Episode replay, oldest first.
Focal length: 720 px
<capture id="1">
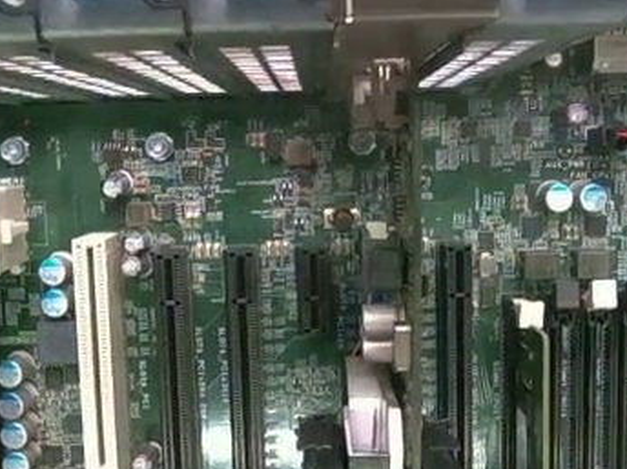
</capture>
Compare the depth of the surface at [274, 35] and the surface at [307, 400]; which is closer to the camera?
the surface at [274, 35]
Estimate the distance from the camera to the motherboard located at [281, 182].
208 mm
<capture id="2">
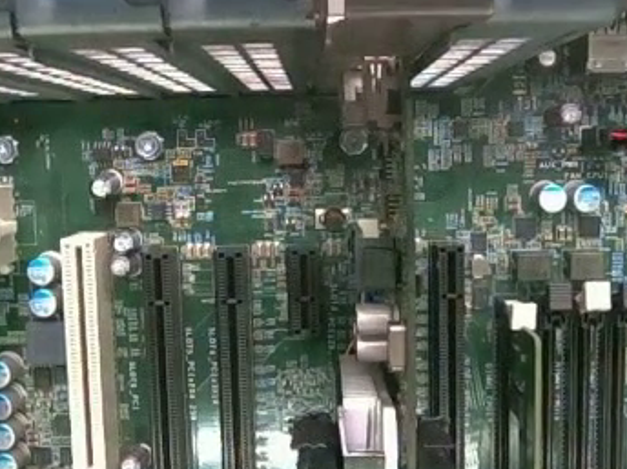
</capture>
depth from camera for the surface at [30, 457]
215 mm
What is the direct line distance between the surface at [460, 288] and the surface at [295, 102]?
70 mm
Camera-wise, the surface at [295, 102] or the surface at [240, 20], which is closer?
the surface at [240, 20]
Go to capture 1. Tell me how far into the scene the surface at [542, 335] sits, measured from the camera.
182 mm
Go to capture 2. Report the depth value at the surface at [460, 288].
200 mm
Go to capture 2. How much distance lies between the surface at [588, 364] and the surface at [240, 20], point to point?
158 mm
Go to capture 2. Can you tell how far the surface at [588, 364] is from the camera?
207 mm
